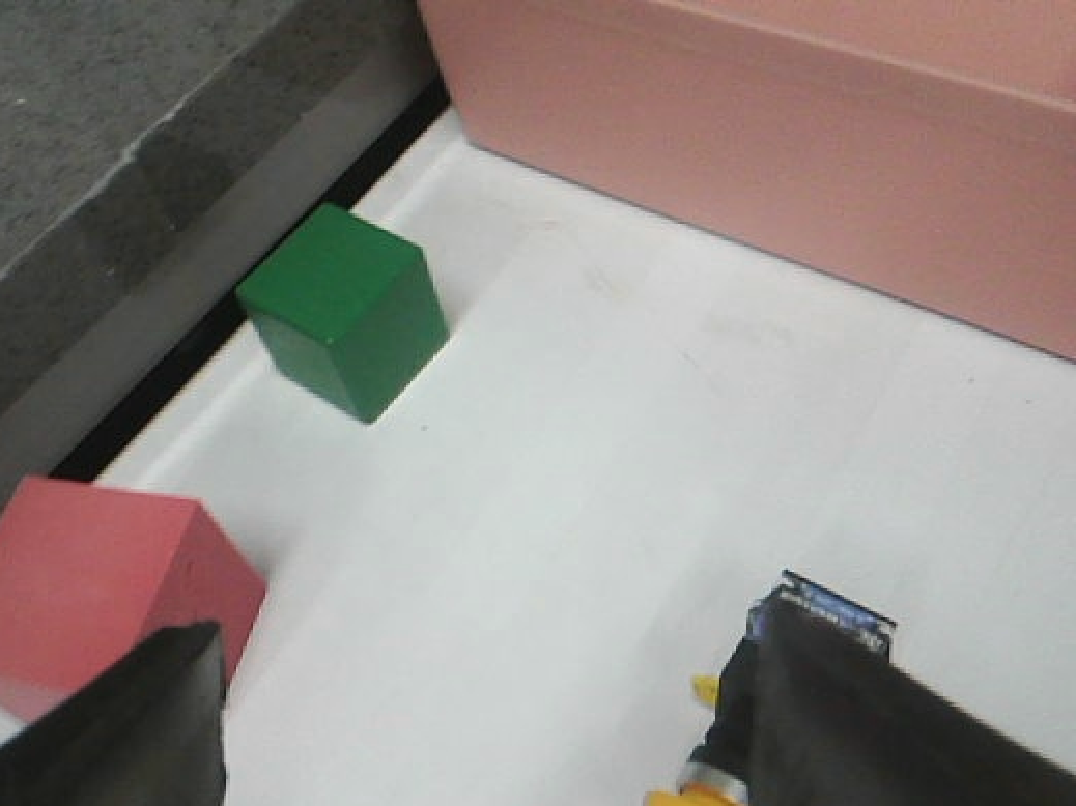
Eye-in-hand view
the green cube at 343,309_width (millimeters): 62
